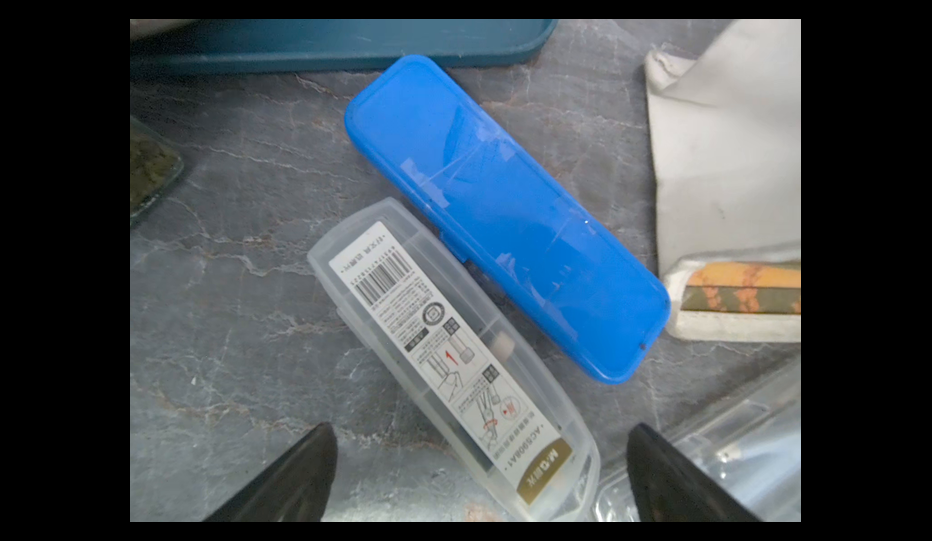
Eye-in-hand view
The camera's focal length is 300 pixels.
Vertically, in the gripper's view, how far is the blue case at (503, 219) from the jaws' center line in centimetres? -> up: 4.6 cm
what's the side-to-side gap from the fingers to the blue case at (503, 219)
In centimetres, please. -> right: 0.8 cm
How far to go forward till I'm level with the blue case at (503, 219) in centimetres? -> 5.9 cm
